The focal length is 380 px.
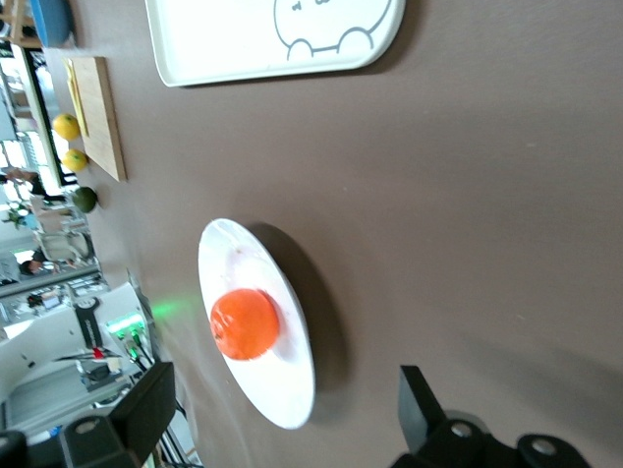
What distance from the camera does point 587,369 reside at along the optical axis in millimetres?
178

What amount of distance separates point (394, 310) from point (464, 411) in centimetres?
7.7

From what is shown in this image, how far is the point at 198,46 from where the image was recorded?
0.395 m

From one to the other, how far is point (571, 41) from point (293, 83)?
0.190 m

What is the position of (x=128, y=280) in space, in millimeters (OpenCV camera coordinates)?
(-538, 137, 1118)

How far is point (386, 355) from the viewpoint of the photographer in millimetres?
289

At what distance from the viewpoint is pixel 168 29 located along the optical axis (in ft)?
1.437

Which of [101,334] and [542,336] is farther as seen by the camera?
[101,334]

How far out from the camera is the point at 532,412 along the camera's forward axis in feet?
0.676

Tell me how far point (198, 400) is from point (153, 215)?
0.414 metres

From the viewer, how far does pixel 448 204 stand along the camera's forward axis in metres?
0.214

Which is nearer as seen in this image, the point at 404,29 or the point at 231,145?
the point at 404,29

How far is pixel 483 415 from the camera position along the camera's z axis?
0.232 meters

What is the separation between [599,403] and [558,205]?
9.7 centimetres

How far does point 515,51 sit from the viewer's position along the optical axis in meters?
0.168

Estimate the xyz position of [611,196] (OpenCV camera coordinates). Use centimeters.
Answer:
(12.3, -1.6, 15.3)

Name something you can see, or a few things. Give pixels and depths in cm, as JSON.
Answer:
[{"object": "orange", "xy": [244, 323], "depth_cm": 37.6}, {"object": "plate", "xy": [283, 385], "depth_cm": 40.3}]
